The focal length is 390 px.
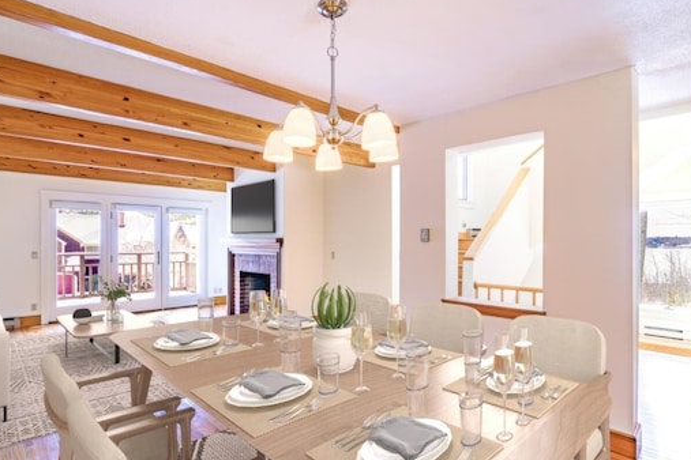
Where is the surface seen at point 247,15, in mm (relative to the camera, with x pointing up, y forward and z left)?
(1033, 1884, 478)

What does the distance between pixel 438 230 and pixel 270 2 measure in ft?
7.65

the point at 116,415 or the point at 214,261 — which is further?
the point at 214,261

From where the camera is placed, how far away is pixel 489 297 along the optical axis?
4.73 m

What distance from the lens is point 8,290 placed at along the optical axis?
5.28m

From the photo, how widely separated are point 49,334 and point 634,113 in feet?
21.6

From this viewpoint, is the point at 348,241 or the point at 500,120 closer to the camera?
the point at 500,120

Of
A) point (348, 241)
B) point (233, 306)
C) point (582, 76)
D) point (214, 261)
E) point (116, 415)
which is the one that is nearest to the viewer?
point (116, 415)

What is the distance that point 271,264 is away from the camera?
5.14 meters

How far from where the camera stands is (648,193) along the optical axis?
5.40 meters

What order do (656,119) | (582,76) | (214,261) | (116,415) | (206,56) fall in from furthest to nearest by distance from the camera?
(214,261), (656,119), (582,76), (206,56), (116,415)

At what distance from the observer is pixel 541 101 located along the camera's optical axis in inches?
116

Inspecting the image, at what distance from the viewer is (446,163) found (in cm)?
348

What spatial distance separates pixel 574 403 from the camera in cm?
130

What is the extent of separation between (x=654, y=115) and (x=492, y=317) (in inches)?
81.6

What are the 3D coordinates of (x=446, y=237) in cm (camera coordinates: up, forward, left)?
(-7, 347, -86)

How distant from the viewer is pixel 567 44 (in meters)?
2.27

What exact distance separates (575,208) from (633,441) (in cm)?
146

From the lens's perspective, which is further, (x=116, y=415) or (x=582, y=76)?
(x=582, y=76)

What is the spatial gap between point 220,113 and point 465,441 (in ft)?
10.6

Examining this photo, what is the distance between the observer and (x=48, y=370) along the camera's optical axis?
1.16m

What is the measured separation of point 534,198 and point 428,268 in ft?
9.90

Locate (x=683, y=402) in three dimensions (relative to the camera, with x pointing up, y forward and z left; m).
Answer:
(-1.35, 3.23, -2.63)
